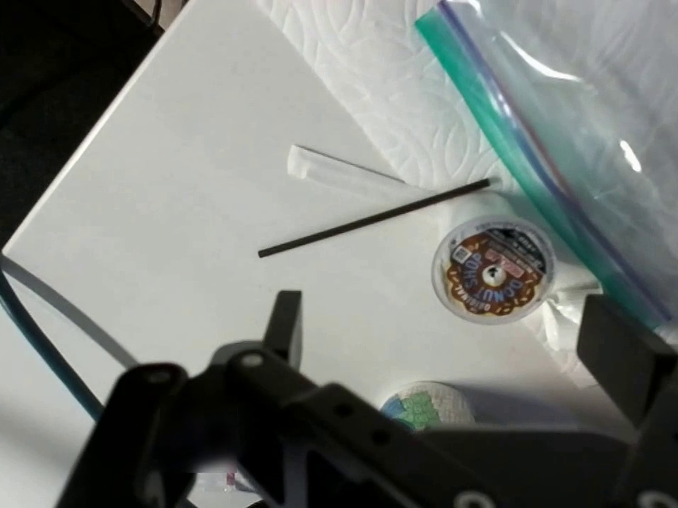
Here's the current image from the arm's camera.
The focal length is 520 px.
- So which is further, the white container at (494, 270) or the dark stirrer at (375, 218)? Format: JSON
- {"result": "dark stirrer"}
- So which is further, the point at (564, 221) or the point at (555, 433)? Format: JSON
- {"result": "point at (564, 221)"}
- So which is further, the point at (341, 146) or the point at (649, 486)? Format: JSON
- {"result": "point at (341, 146)"}
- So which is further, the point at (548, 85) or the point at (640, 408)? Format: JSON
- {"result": "point at (548, 85)"}
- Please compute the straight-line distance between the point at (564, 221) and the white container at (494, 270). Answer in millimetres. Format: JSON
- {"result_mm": 43}
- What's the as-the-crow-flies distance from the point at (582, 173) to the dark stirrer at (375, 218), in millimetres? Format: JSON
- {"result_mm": 94}
